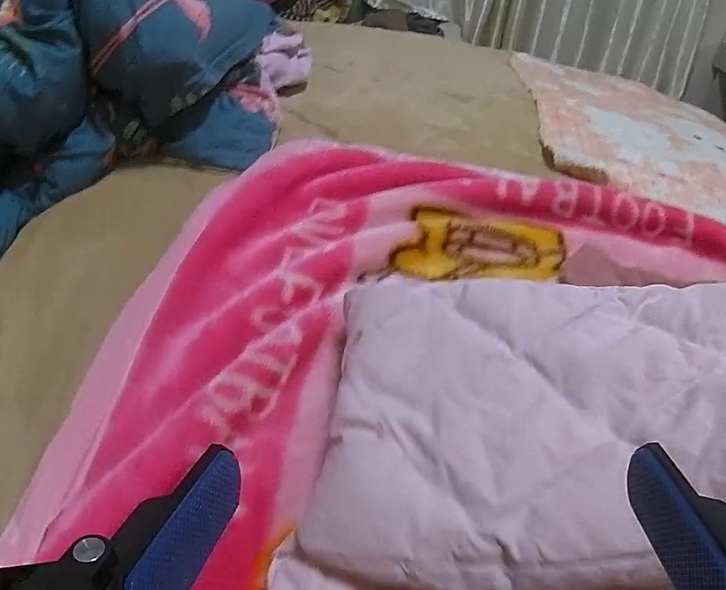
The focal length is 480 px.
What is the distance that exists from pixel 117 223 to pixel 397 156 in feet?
1.144

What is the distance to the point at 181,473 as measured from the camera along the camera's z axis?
0.835ft

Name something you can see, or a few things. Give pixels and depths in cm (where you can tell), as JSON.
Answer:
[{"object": "bright pink blanket", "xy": [246, 260], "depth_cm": 42.1}, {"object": "pink quilted jacket", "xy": [586, 432], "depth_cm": 19.8}, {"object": "blue flamingo-print quilt", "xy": [5, 89]}]

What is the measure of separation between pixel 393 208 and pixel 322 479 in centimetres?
31.0

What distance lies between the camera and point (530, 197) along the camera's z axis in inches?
19.50

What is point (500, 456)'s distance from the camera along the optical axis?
7.94 inches

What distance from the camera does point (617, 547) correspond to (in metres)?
0.148

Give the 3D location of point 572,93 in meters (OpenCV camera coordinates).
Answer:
(0.505, -0.515, 1.035)

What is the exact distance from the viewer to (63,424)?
296mm

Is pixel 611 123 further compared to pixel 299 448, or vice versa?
pixel 611 123

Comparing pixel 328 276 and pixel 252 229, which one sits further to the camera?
pixel 252 229

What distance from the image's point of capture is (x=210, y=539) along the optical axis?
94 mm

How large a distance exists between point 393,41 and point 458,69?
1.002 ft

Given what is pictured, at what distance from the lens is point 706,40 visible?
1899mm

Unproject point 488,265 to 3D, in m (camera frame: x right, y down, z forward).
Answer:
(0.119, -0.029, 0.442)

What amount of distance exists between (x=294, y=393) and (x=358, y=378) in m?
0.080

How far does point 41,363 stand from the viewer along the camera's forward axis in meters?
0.339

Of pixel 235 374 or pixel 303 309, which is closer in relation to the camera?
pixel 235 374
